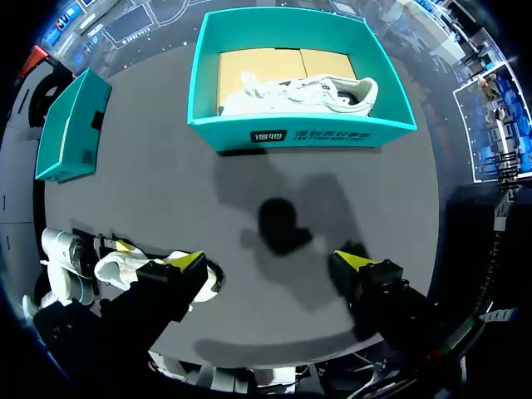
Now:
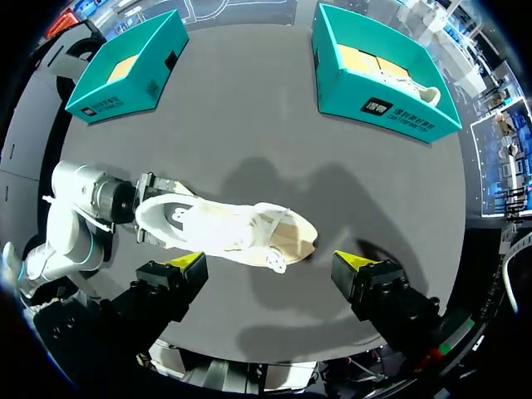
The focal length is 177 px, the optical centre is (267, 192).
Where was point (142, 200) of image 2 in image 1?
[99, 258]
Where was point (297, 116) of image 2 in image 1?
[193, 163]
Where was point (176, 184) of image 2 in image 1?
[116, 244]
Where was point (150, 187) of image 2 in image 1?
[102, 247]
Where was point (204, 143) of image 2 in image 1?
[129, 203]
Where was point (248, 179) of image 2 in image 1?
[163, 232]
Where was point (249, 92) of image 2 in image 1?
[154, 145]
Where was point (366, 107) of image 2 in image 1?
[256, 139]
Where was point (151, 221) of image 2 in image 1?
[108, 275]
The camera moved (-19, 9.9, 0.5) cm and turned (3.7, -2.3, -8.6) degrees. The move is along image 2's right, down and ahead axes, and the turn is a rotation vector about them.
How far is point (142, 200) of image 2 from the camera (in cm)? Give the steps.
Match in image 1: (99, 258)
Lens distortion: too large to triangulate
Depth by eye ~ 25.2 cm
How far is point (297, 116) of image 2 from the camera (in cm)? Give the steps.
Match in image 1: (193, 163)
Lens distortion: too large to triangulate
Depth by eye ~ 34.2 cm
